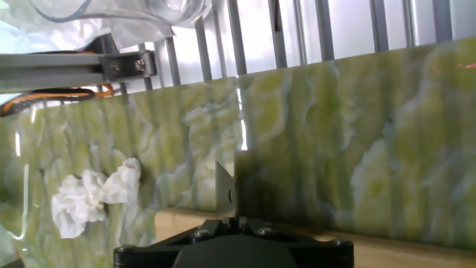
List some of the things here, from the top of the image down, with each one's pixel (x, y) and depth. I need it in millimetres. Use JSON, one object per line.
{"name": "clear plastic bag", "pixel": [30, 26], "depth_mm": 372}
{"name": "metal rack", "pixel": [236, 37], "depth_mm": 308}
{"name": "crumpled white tissue", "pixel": [77, 202], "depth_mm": 439}
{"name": "wooden board", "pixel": [369, 252], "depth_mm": 262}

